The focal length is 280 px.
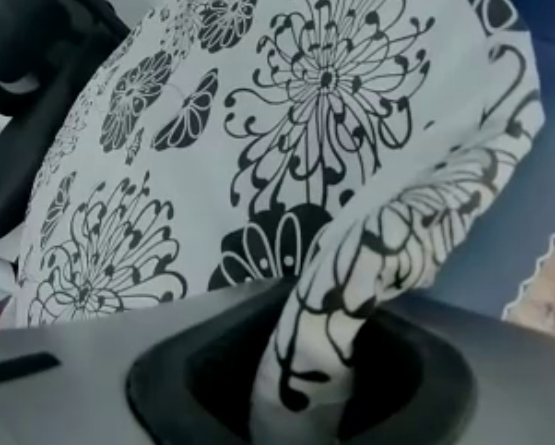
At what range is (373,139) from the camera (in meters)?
0.105

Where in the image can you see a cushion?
(338, 287)

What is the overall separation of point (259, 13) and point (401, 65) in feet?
0.360

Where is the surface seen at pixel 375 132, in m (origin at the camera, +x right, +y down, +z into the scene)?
(0.040, -0.036, 0.105)

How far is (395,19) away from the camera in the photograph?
0.313 feet

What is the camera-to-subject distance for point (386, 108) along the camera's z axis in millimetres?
102

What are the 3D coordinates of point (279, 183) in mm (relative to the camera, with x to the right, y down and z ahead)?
(1, -18, 134)

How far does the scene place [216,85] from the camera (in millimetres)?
163

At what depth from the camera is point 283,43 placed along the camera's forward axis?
0.134 meters

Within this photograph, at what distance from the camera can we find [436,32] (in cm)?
8.4

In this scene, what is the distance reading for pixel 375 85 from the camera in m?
0.104

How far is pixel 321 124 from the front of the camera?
11.9 centimetres

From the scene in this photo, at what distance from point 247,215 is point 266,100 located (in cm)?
6.2
